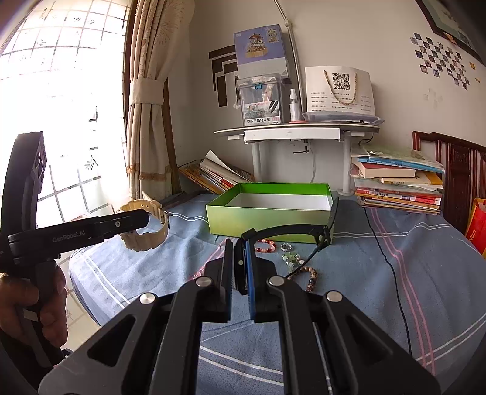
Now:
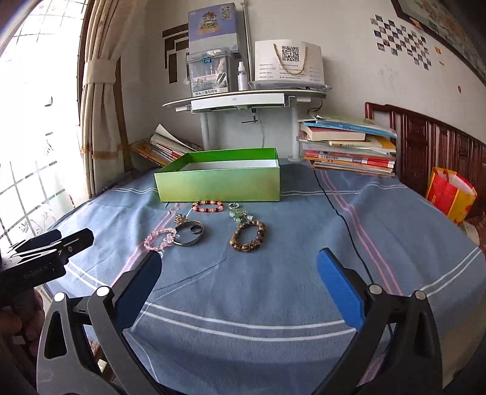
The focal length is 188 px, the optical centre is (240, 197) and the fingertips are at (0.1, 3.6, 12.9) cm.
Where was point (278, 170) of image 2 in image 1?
[333, 214]
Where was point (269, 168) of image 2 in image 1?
[323, 211]
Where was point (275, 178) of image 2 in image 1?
[328, 221]
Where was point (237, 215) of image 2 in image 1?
[290, 259]
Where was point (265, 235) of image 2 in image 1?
[316, 283]
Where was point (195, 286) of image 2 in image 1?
[244, 332]
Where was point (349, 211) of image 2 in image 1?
[397, 257]
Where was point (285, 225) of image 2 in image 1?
[335, 272]
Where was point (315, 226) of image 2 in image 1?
[364, 274]
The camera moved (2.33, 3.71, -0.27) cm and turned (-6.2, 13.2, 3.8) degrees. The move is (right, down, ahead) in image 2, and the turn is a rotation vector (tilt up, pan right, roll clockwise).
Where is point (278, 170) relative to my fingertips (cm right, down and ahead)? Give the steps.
In image 1: (333, 214)
Lens distortion: too large to triangulate
Depth ≈ 34.9 cm
Right of the camera ≈ 7.2 cm
Down from the camera ≈ -5.2 cm
Offset = (right, down, depth) - fingertips = (7.2, -5.2, 34.9) - (0.1, 3.6, 12.9) = (7.1, -8.8, 22.0) cm
If I closed now, would that point be between the fingertips? no
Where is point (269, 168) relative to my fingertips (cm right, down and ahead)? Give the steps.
In image 1: (323, 211)
Lens distortion: too large to triangulate
Depth ≈ 35.0 cm
Right of the camera ≈ 5.6 cm
Down from the camera ≈ -5.6 cm
Offset = (right, down, depth) - fingertips = (5.6, -5.6, 35.0) - (0.1, 3.6, 12.9) = (5.5, -9.2, 22.1) cm
If I closed now, would that point be between the fingertips? no
